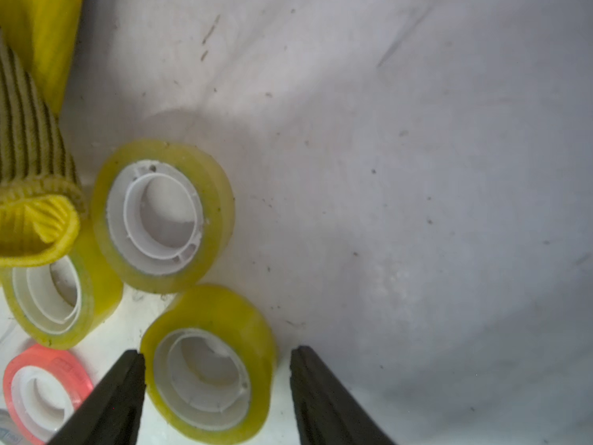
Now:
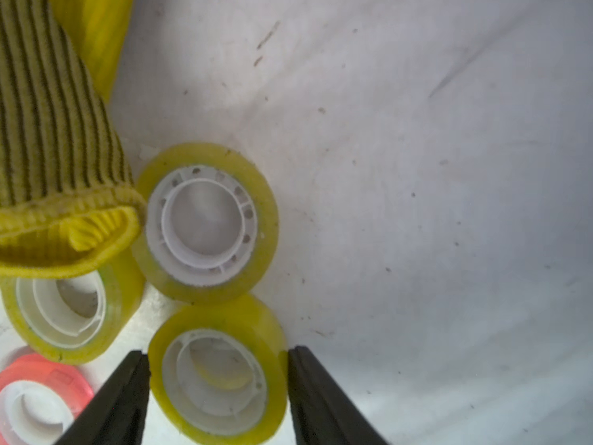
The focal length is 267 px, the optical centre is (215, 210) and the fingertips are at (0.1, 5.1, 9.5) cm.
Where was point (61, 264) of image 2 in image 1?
[30, 254]
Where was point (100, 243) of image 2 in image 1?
[59, 234]
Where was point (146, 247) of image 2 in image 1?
[109, 241]
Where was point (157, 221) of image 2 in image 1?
[120, 216]
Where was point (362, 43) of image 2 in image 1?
[302, 22]
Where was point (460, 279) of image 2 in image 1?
[439, 259]
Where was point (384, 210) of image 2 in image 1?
[343, 190]
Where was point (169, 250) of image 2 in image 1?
[133, 244]
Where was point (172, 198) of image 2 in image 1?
[133, 195]
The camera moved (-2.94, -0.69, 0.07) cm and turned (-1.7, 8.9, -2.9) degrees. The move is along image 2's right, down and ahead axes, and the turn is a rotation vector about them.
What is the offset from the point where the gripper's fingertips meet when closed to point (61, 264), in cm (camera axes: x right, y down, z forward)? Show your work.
Same point in image 1: (30, 254)
Lens distortion: small
Without the rotation = (30, 254) rotated by (1.7, -8.9, 2.9) degrees = (-41, 240)
Shift in x = -41 − 61 = -102 px
Pixels from centre = -41 − 215 = -256 px
Depth = (focal length × move right − pixels from centre × move ahead) ÷ shift = (267 × (-2.94) − (-256) × 0.07) ÷ (-102) = (-784.98 − (-17.92)) ÷ (-102) = -767.06 ÷ (-102) = 7.5 cm
Right of the camera = (x − centre x) × depth ÷ focal length = (61 − 215) × 7.5 ÷ 267 = -4.3 cm
Down from the camera = (y − centre y) × depth ÷ focal length = (264 − 210) × 7.5 ÷ 267 = 1.5 cm
Offset = (right, down, depth) − fingertips = (-4.3, 1.5, 7.5) − (0.1, 5.1, 9.5) = (-4.4, -3.6, -2.0) cm
Between the fingers? no
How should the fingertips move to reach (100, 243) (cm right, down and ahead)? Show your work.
Same point in image 1: (59, 234)
Lens distortion: small
Without the rotation = (59, 234) rotated by (1.7, -8.9, 2.9) degrees = (-3, 218)
Shift in x = -3 − 100 = -103 px
Pixels from centre = -3 − 215 = -218 px
Depth = (focal length × move right − pixels from centre × move ahead) ÷ shift = (267 × (-2.94) − (-218) × 0.07) ÷ (-103) = (-784.98 − (-15.26)) ÷ (-103) = -769.72 ÷ (-103) = 7.5 cm
Right of the camera = (x − centre x) × depth ÷ focal length = (100 − 215) × 7.5 ÷ 267 = -3.2 cm
Down from the camera = (y − centre y) × depth ÷ focal length = (243 − 210) × 7.5 ÷ 267 = 0.9 cm
Offset = (right, down, depth) − fingertips = (-3.2, 0.9, 7.5) − (0.1, 5.1, 9.5) = (-3.3, -4.2, -2.0) cm
Between the fingers? no
